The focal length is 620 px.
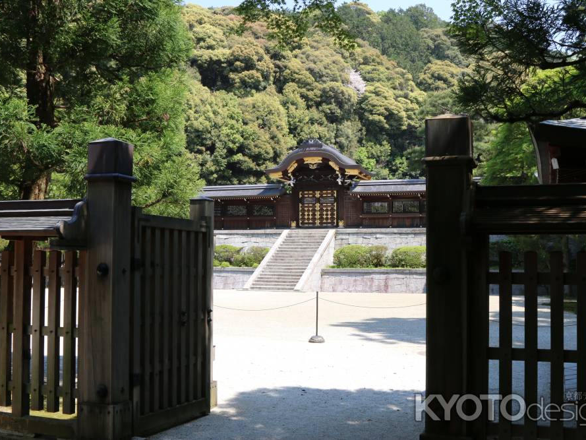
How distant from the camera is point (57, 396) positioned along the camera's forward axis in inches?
175

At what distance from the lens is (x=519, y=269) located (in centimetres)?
2281

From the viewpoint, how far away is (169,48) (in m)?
7.33

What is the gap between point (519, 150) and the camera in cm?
1888

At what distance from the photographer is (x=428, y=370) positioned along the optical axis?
12.6ft

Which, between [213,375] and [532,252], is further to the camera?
[213,375]

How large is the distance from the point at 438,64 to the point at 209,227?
64103 mm

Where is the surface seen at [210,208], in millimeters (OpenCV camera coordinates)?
(-724, -98, 5423)

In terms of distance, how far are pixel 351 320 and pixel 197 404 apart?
7991 mm

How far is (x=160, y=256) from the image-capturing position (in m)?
4.71

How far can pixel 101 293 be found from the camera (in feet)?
13.8

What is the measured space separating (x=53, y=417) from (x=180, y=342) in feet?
3.46

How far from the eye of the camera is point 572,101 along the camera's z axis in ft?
16.4

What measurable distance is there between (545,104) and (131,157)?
11.0ft

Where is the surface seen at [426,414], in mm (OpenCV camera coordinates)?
(834, 1218, 3848)

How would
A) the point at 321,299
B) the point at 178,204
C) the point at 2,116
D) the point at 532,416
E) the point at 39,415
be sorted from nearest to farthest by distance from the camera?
the point at 532,416 < the point at 39,415 < the point at 2,116 < the point at 178,204 < the point at 321,299

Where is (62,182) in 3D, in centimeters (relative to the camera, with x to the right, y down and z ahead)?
(-275, -45, 737)

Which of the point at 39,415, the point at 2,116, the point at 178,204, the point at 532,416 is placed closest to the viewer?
the point at 532,416

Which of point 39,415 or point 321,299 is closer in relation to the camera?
point 39,415

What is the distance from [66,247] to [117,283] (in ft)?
1.36

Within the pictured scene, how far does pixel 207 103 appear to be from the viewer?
150 ft

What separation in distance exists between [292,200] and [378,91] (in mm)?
26959
